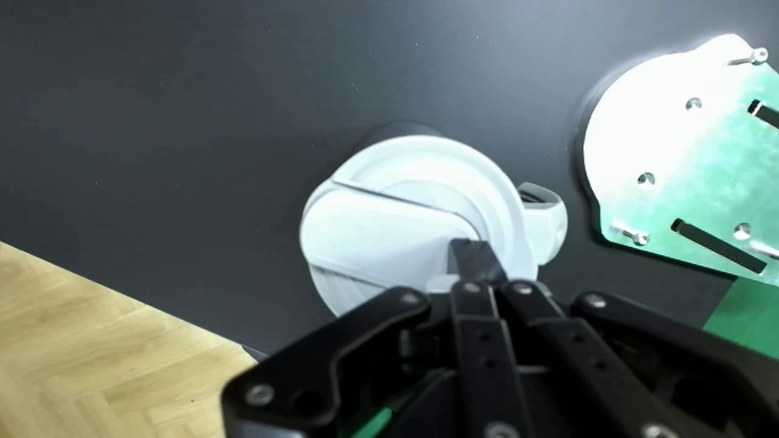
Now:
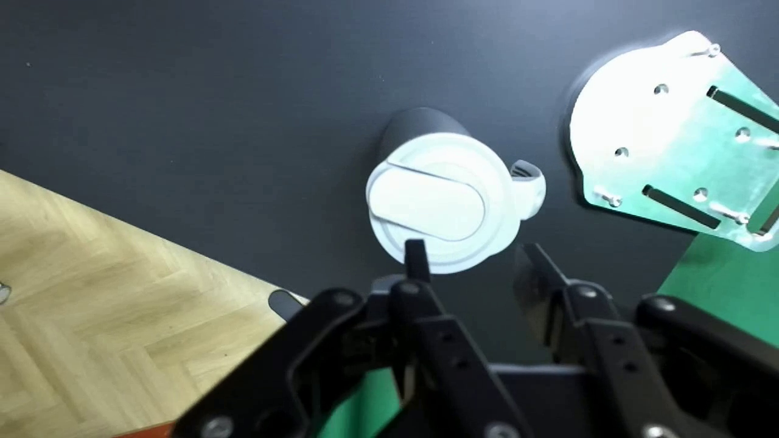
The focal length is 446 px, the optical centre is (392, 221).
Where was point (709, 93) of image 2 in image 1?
[751, 109]
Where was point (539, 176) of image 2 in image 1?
[558, 203]
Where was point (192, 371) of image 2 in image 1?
[155, 419]
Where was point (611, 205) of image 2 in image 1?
[636, 244]
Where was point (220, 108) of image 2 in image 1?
[155, 119]
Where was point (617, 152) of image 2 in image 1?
[640, 178]
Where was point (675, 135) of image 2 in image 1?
[711, 159]
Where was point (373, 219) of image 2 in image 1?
[314, 269]
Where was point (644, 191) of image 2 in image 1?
[673, 226]
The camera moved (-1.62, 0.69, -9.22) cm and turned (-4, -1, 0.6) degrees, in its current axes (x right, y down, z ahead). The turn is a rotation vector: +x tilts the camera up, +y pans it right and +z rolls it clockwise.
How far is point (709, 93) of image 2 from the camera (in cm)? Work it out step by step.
Match in image 1: (751, 109)
Lens distortion: small
Corrected for the turn = (751, 109) rotated by (4, 1, -0.6) degrees = (770, 69)
Disparity in x = 770 − 709 = 61 px
Pixels from centre = 770 − 392 = 378 px
Depth = (focal length × move right − pixels from centre × move ahead) ÷ disparity = (446 × (-1.62) − 378 × (-9.22)) ÷ 61 = (-722.52 − (-3485.16)) ÷ 61 = 2762.64 ÷ 61 = 45.3 cm
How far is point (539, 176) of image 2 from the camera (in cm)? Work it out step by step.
Match in image 1: (558, 203)
Lens distortion: small
Corrected for the turn = (558, 203) rotated by (4, 1, -0.6) degrees = (567, 170)
Disparity in x = 567 − 539 = 28 px
Pixels from centre = 567 − 392 = 175 px
Depth = (focal length × move right − pixels from centre × move ahead) ÷ disparity = (446 × (-1.62) − 175 × (-9.22)) ÷ 28 = (-722.52 − (-1613.5)) ÷ 28 = 890.98 ÷ 28 = 31.8 cm
